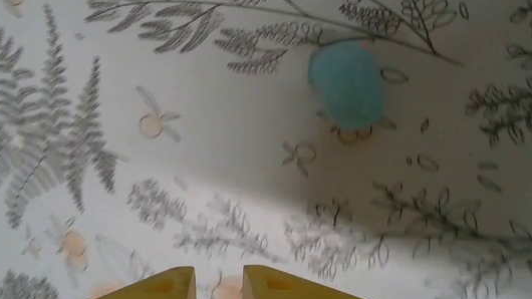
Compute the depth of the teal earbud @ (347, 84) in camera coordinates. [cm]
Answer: 9.4 centimetres, roughly.
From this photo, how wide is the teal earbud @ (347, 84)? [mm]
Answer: 15 millimetres
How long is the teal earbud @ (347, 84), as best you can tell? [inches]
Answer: Around 0.9 inches, longest side.
